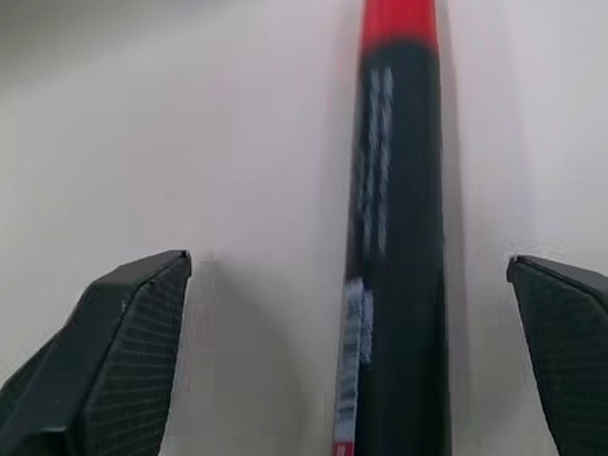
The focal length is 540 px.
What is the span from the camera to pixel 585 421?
0.239 ft

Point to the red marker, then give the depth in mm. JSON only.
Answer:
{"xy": [395, 251], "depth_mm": 96}

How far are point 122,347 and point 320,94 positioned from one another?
0.077m

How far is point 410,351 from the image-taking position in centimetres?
8.8

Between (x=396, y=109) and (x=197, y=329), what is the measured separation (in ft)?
0.192

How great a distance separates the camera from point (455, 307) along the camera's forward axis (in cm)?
10.0

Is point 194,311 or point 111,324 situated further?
point 194,311

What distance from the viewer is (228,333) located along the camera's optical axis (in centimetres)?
9.9

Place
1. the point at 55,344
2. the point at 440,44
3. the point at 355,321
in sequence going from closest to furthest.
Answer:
1. the point at 55,344
2. the point at 355,321
3. the point at 440,44

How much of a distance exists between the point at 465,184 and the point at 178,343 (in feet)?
0.211

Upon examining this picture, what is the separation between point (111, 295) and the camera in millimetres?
71

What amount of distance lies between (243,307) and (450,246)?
0.042 meters

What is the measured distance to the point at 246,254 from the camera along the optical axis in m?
0.105

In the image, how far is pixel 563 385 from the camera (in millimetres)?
78

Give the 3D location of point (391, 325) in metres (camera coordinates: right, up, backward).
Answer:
(0.014, -0.016, -0.089)

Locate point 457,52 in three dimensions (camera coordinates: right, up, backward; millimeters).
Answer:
(36, 41, -129)

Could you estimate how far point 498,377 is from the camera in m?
0.093
